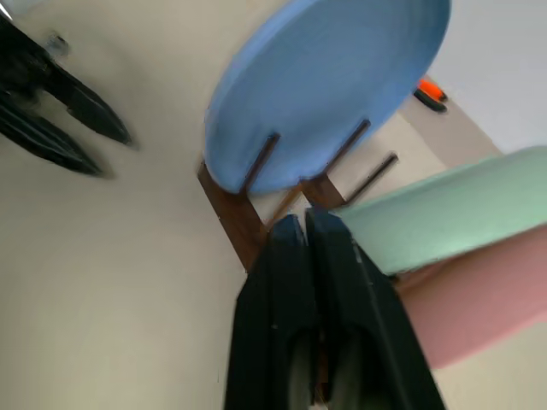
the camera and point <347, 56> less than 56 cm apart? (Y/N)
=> Y.
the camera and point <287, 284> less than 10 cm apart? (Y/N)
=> Y.
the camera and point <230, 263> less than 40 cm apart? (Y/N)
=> Y.
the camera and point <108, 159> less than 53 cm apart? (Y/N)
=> Y.
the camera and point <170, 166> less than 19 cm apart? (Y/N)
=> N.
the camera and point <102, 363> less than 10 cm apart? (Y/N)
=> N.
